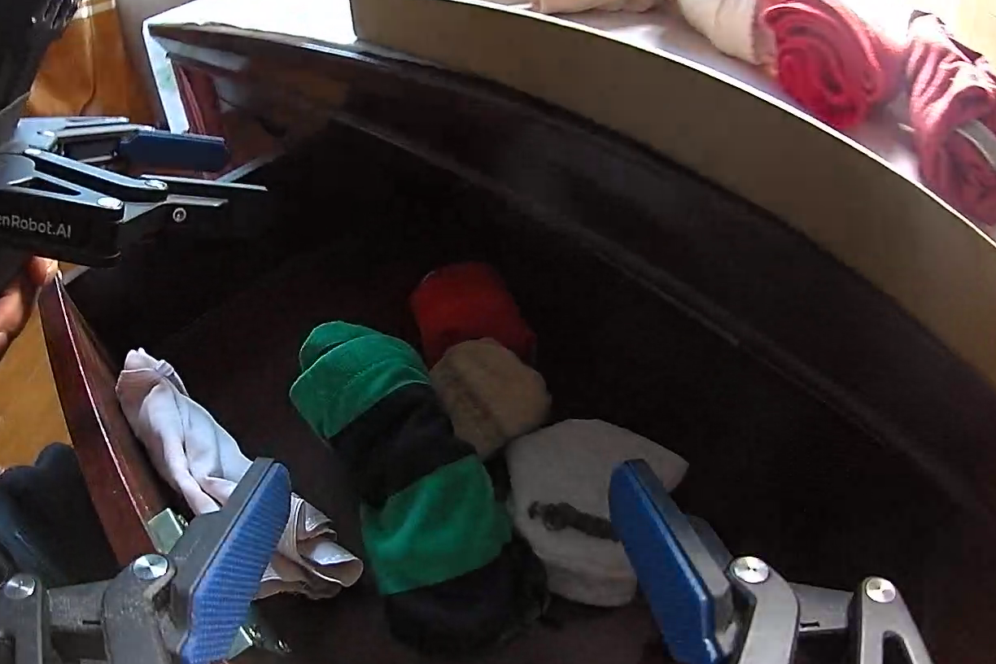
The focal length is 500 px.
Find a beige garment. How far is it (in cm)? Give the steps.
Location: (493, 397)
Opposite edges: (461, 342), (517, 436)
Size in the image = sqrt((517 - 461)^2 + (436 - 342)^2) = 109 px
Actual size ≈ 5.4 cm
Distance from the camera = focal length * actual size / size in the image = 500 * 5.4 / 109 = 24.8 cm
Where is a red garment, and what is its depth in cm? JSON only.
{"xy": [837, 63], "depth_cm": 14.0}
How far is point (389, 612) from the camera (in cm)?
16.7
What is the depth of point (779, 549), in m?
0.187
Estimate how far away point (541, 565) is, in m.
0.175
